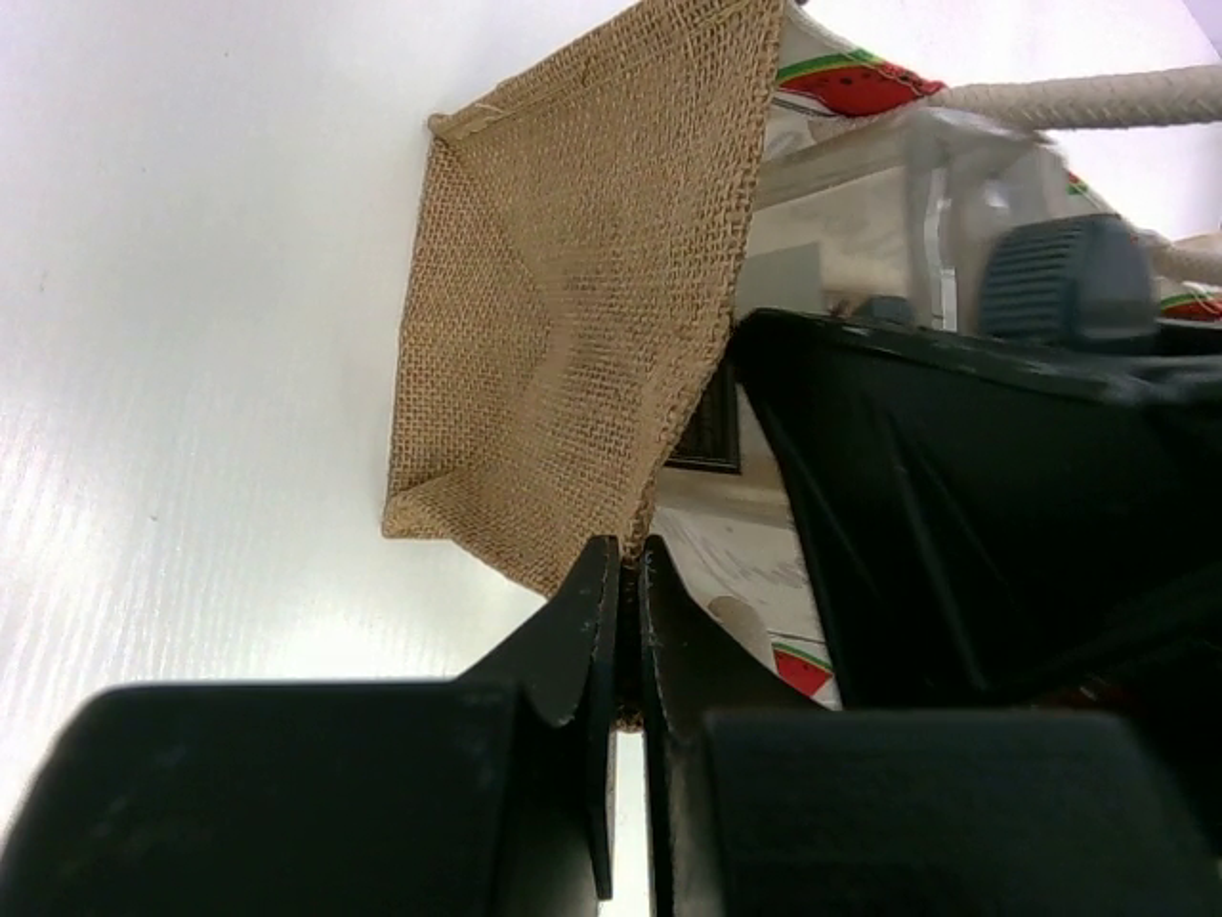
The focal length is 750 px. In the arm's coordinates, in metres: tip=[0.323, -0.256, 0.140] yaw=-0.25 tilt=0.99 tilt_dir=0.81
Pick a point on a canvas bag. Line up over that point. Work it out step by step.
Canvas bag: at (587, 201)
Where the gripper would land: (521, 530)
Offset right in the image ≈ 0.007 m
Offset up in the image ≈ 0.077 m
Image right, in the arm's axes = (cos(yaw), sin(yaw)) = (cos(-0.25), sin(-0.25)) = (0.969, -0.247)
Image up, in the arm's axes = (-sin(yaw), cos(yaw)) = (0.247, 0.969)
Move = offset right × image right + offset up × image up = 0.007 × (0.969, -0.247) + 0.077 × (0.247, 0.969) = (0.026, 0.073) m
Target = tip + move = (0.323, -0.256) + (0.026, 0.073) = (0.349, -0.183) m
Length of the move = √(0.026² + 0.073²) = 0.077 m
Lined up before moving (within 0.02 m)? 0.077 ≥ 0.02, so no
